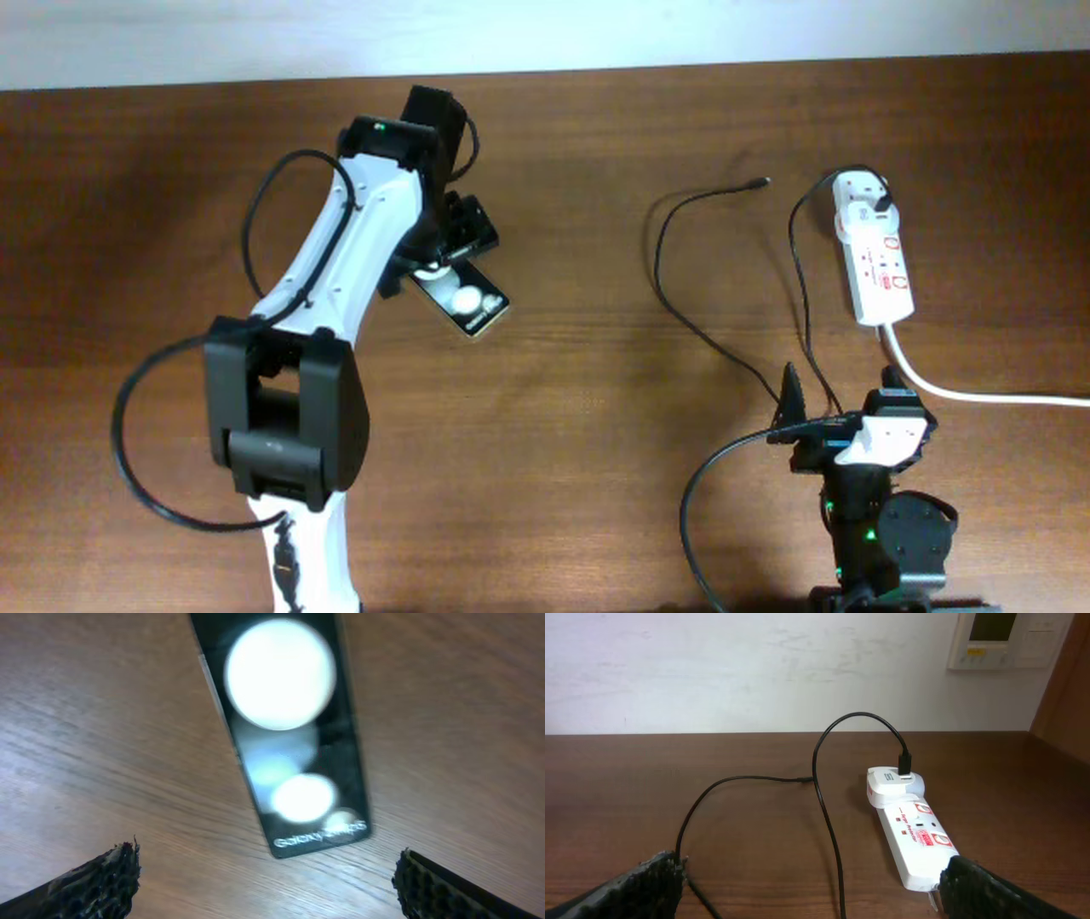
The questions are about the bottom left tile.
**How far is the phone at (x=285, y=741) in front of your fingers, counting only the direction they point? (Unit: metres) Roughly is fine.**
around 0.08 metres

